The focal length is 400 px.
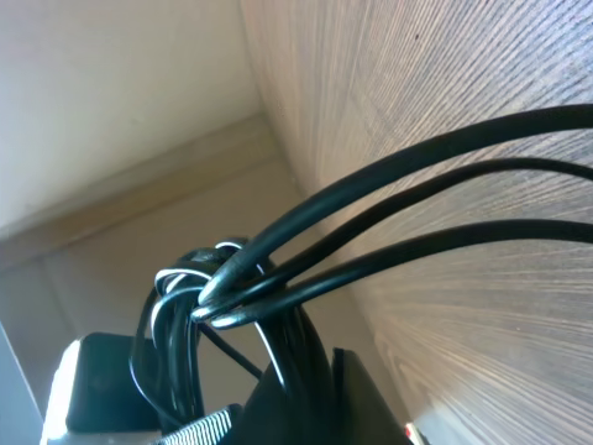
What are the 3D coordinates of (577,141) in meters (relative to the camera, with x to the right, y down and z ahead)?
(0.092, -0.026, 0.124)

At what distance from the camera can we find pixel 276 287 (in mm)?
79

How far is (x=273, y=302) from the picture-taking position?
77mm

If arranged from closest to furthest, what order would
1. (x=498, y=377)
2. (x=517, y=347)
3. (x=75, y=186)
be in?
1. (x=517, y=347)
2. (x=498, y=377)
3. (x=75, y=186)

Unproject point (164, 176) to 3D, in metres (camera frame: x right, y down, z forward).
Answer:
(-0.301, -0.107, 0.941)

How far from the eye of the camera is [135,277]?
934 mm

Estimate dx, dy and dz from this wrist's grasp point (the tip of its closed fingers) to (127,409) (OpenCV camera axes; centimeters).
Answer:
(-7.8, 4.6, 8.2)

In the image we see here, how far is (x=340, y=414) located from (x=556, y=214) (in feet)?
0.41

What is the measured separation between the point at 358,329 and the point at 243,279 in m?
0.85

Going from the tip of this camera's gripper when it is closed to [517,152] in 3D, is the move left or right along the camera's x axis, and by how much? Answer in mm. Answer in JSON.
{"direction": "right", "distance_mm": 83}

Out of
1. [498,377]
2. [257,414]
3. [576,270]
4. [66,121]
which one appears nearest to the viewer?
[257,414]

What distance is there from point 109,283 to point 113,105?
1.412 ft

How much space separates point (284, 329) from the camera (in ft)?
0.26

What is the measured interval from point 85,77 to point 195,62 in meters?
0.17

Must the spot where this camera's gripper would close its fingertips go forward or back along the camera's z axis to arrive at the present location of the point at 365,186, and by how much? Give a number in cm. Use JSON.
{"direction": "back", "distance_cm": 2.6}

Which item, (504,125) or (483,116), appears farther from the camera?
(483,116)

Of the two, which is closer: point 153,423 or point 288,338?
point 288,338

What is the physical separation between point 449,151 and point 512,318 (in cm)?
19.1

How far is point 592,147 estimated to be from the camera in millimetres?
120

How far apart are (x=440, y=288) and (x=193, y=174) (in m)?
0.74

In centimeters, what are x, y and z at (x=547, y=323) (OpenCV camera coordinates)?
(12.3, 4.9, 18.7)

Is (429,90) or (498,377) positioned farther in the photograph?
(498,377)

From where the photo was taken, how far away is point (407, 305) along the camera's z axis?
1.443 feet

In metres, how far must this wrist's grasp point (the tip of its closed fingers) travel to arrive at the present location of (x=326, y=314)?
0.82

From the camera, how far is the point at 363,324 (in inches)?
34.89

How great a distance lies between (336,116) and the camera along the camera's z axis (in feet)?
1.23

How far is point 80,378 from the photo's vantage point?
0.17 m
